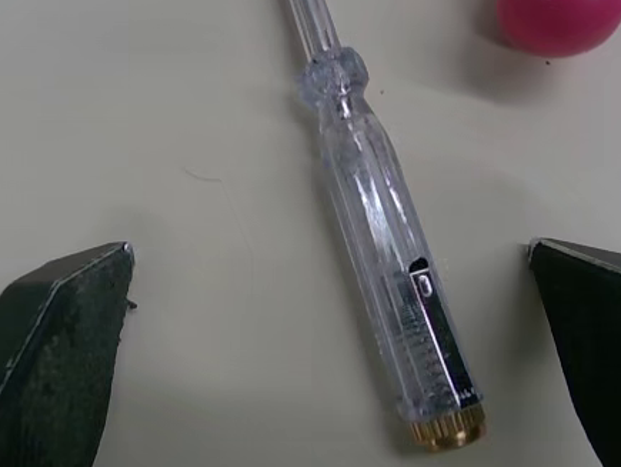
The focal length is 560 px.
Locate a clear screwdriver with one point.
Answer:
(384, 200)

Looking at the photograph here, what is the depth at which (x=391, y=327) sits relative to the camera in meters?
0.093

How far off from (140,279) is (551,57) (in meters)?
0.085

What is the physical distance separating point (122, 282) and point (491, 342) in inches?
2.57

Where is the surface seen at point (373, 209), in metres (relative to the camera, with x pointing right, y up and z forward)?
(0.011, 0.004, 0.096)

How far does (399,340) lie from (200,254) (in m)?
0.039

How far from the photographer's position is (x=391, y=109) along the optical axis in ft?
0.350

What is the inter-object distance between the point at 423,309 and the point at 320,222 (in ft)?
0.082

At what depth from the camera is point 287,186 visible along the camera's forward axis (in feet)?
0.345

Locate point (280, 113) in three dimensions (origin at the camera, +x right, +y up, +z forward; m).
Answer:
(-0.006, 0.023, 0.107)

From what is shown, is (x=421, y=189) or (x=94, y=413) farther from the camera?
(x=421, y=189)

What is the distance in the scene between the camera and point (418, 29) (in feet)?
0.357

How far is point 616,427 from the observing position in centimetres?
7.4

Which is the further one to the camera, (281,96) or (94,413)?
(281,96)

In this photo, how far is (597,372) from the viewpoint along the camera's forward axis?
0.078 metres

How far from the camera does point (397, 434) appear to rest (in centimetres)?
9.6

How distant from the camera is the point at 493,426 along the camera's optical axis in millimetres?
96
